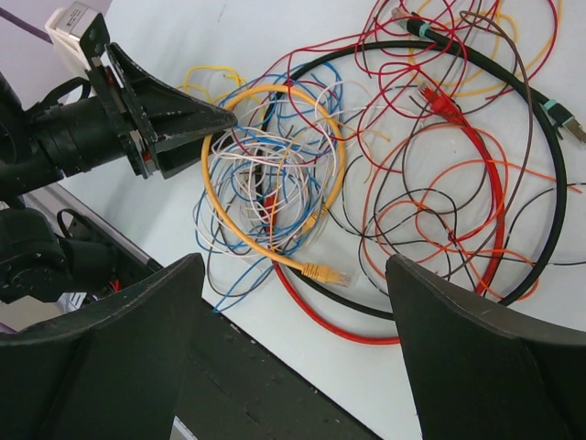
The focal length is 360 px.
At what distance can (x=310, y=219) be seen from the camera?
34.7cm

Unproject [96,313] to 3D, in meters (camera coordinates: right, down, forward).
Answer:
(-0.048, 0.022, 0.085)

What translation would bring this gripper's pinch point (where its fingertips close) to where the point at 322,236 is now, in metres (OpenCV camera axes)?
(0.026, -0.003, 0.193)

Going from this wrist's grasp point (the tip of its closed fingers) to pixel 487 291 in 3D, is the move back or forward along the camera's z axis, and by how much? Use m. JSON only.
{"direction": "forward", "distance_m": 0.125}

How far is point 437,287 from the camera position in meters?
0.10

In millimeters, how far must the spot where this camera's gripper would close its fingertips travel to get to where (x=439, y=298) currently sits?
66

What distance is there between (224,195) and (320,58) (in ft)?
0.59

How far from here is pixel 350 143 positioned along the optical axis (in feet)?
1.14

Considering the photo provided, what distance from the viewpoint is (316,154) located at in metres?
0.36

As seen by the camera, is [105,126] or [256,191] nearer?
[105,126]

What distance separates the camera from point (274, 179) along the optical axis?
376mm

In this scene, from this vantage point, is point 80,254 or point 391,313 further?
point 80,254

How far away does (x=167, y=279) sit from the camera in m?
0.11

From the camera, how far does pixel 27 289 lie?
1.144ft

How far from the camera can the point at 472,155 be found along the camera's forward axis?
0.30 meters

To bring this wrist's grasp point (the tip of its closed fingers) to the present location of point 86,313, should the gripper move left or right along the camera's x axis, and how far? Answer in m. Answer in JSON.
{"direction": "left", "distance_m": 0.050}

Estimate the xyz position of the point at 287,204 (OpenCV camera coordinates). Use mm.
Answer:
(-10, -18, 361)

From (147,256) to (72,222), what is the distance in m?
0.16

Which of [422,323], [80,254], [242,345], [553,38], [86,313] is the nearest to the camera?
[86,313]

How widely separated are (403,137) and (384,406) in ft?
0.77

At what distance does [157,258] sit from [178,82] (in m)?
0.23

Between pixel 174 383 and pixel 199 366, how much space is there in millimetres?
286

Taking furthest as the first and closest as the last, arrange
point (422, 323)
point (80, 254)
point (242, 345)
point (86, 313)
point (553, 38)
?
point (80, 254) > point (242, 345) > point (553, 38) > point (422, 323) > point (86, 313)

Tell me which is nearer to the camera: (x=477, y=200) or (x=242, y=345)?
(x=477, y=200)

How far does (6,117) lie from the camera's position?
255mm

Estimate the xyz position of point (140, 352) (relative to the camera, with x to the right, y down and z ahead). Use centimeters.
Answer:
(-4.0, 3.3, 9.1)

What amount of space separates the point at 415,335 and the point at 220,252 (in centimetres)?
30.4
